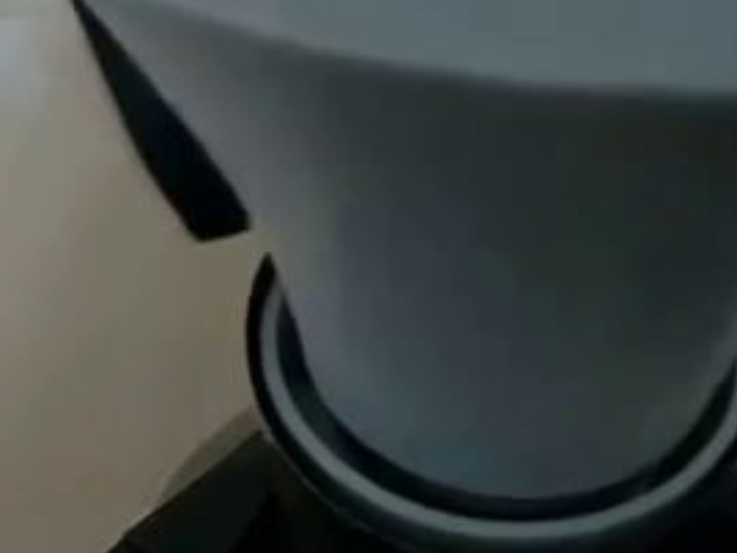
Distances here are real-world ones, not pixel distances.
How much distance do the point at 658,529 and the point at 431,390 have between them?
2.5cm

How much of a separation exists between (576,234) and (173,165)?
0.183 feet

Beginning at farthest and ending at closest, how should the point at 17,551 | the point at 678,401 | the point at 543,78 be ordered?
the point at 17,551
the point at 678,401
the point at 543,78

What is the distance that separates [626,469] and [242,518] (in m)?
0.033

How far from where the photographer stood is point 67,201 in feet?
0.690

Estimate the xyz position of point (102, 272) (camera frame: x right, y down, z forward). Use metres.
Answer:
(-0.057, -0.001, 0.193)

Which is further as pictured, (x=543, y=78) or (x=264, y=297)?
(x=264, y=297)

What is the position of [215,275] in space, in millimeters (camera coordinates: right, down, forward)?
(-32, 0, 188)

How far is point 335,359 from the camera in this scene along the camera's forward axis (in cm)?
6.5

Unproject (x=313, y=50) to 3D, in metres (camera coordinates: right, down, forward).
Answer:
(-0.002, -0.010, 0.038)

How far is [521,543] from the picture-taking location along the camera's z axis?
2.73 inches

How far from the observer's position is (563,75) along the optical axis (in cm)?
3.6

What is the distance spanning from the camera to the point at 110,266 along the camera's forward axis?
193mm

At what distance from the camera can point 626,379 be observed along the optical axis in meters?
0.057

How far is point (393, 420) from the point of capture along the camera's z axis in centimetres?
6.6

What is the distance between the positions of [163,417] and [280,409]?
9.3cm

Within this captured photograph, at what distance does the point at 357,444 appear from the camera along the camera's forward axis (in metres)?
0.074

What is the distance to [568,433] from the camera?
0.062m

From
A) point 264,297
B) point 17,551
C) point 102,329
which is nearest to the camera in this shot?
point 264,297

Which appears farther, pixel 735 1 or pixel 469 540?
pixel 469 540

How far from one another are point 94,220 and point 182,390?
0.057m

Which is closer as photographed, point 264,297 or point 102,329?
point 264,297

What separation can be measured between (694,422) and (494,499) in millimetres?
18
